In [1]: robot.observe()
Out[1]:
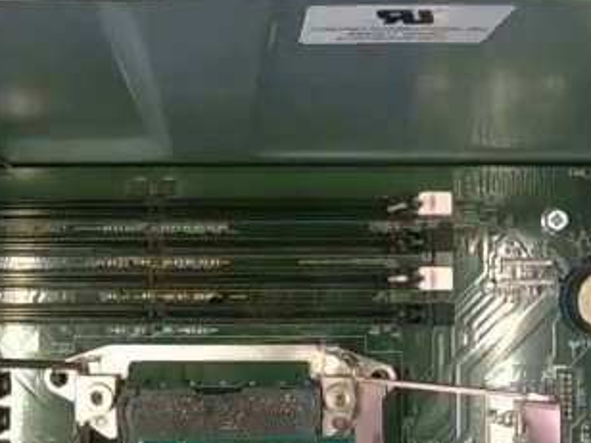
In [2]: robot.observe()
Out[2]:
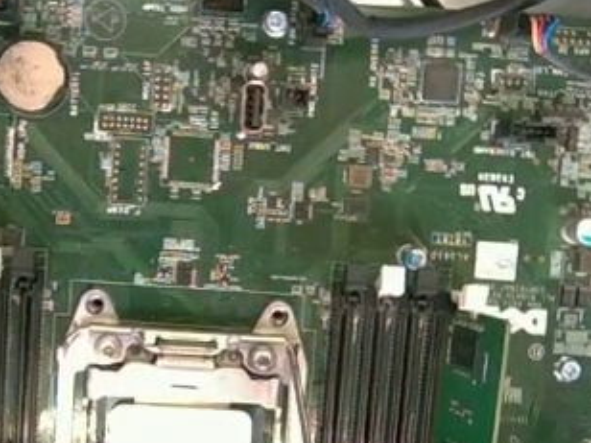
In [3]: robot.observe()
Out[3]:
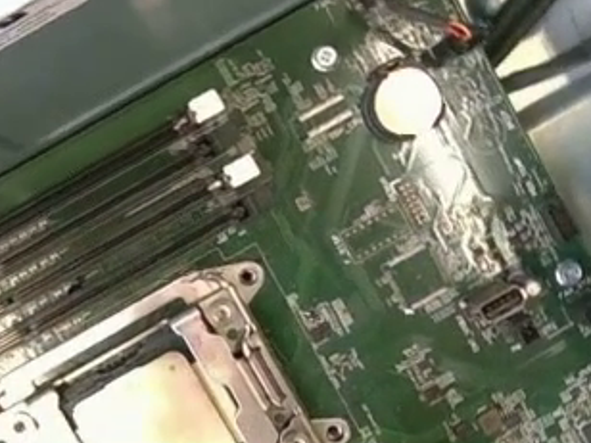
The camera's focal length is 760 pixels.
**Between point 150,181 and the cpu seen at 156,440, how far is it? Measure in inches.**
around 3 inches

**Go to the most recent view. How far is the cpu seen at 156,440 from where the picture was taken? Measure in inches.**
around 9 inches

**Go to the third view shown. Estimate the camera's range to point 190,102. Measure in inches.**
around 8 inches

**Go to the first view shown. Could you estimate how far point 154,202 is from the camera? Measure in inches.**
around 9 inches

